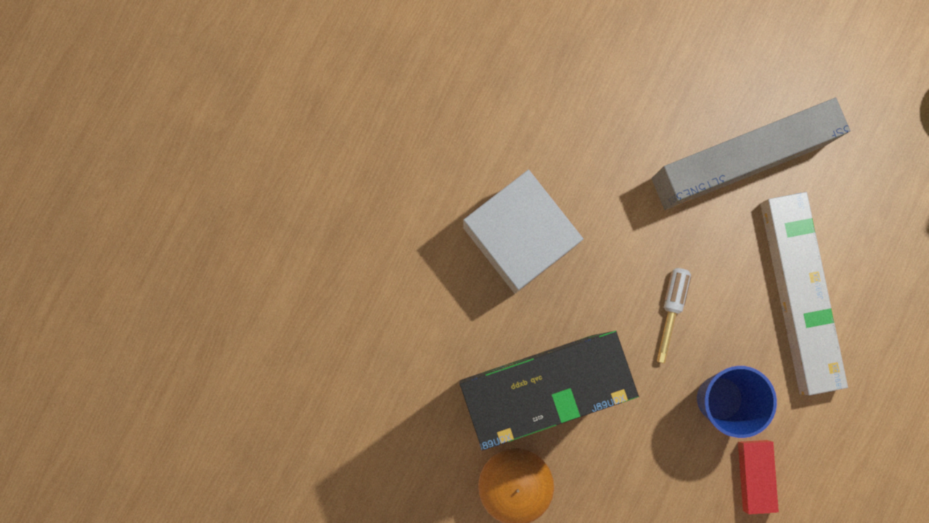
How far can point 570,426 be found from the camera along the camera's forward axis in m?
1.33

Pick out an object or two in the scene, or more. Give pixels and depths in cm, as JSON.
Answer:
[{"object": "block", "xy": [758, 476], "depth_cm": 129.8}]

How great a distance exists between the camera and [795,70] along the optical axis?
1357 mm

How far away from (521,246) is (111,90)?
46.7 cm

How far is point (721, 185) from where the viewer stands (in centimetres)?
130.3

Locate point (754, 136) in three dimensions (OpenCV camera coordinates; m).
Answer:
(0.284, -0.123, 1.265)

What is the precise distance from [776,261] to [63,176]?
745 mm

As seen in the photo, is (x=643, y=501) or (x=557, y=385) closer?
(x=557, y=385)

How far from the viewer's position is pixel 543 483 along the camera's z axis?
126.3 centimetres

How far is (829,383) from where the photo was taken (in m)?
1.29

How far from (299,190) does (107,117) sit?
21.7 centimetres

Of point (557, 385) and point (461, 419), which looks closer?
point (557, 385)

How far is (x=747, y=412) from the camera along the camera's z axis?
129.5cm

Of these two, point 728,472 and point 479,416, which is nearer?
point 479,416

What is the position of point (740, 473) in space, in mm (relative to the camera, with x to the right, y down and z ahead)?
(283, 217, 1323)

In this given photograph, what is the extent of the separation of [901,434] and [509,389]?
466 mm

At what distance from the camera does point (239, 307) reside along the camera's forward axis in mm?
1338

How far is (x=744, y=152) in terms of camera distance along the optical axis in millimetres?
1264
